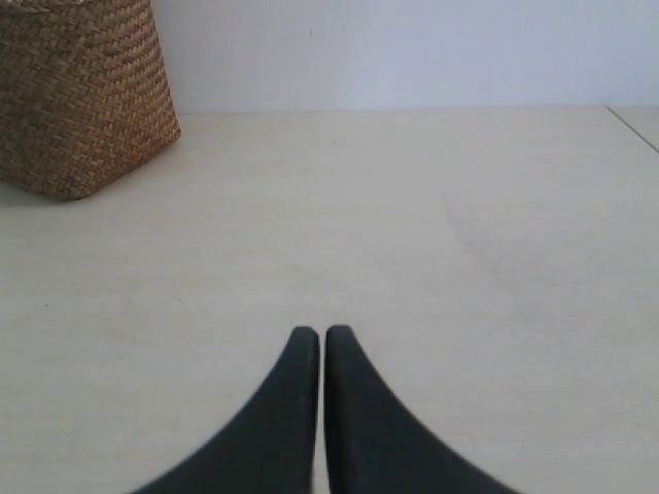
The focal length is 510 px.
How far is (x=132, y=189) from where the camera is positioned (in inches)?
20.06

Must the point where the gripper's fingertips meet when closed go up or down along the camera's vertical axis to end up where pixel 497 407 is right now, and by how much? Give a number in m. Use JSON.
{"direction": "down", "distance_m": 0.076}

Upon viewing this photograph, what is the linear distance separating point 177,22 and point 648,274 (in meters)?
0.529

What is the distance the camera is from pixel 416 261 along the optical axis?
1.347 feet

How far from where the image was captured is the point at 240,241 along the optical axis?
43.9 cm

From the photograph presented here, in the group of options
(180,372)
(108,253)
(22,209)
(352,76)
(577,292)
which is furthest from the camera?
(352,76)

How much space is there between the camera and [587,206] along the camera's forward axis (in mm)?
468

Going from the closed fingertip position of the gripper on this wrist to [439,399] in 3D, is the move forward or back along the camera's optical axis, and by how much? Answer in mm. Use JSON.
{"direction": "forward", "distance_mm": 187}

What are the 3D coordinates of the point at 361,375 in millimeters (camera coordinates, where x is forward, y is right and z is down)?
(92, 6, 27)

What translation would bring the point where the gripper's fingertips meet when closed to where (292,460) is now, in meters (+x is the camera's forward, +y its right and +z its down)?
(-0.055, -0.004, -0.002)

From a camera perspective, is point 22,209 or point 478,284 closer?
point 478,284

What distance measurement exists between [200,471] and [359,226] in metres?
0.393

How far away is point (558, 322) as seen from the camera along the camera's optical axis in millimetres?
355

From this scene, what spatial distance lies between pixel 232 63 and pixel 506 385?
1.561 ft

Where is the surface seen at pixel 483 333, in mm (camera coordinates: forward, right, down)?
(348, 106, 75)

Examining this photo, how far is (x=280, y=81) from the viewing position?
2.064 feet

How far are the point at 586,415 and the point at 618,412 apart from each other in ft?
0.062

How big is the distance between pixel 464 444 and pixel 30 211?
429 mm

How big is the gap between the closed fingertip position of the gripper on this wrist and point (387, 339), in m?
0.234

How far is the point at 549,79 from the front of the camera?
63.0 cm

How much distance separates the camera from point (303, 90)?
0.636 metres

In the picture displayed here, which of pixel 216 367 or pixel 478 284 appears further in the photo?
pixel 478 284

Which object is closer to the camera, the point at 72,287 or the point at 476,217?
the point at 72,287

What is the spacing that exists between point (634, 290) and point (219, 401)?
30.5cm

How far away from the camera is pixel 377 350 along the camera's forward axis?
1.112 feet

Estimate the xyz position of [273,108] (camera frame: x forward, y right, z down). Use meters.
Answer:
(0.653, -0.070, -0.149)

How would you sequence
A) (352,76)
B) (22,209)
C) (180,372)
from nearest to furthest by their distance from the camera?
(180,372)
(22,209)
(352,76)
